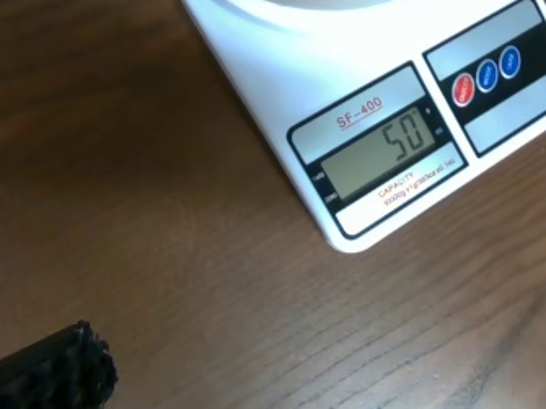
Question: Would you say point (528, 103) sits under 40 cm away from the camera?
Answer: yes

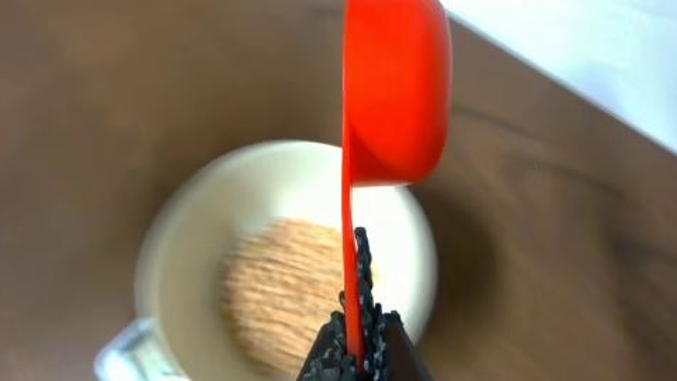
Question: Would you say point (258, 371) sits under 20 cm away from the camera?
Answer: no

